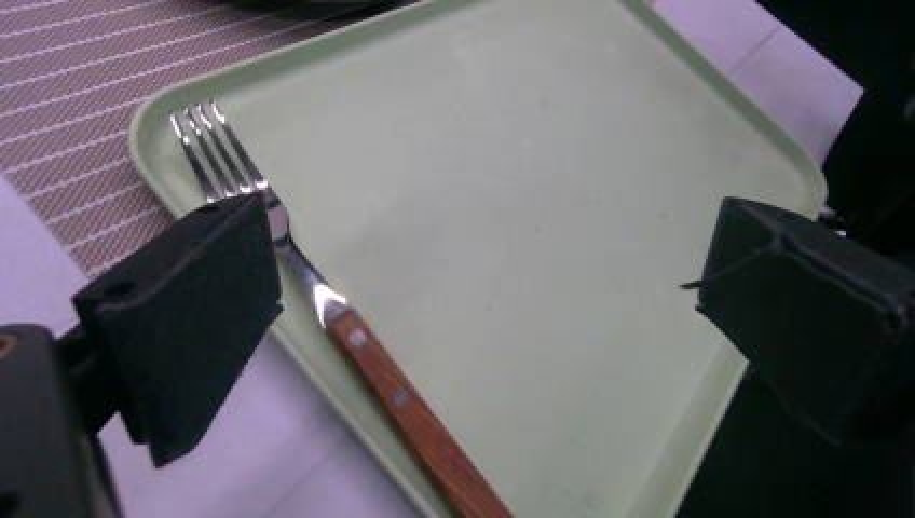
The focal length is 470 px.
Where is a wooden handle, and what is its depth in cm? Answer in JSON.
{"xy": [462, 486], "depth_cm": 16.2}
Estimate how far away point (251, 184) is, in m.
0.193
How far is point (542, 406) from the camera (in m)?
0.197
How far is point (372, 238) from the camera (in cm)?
20.5
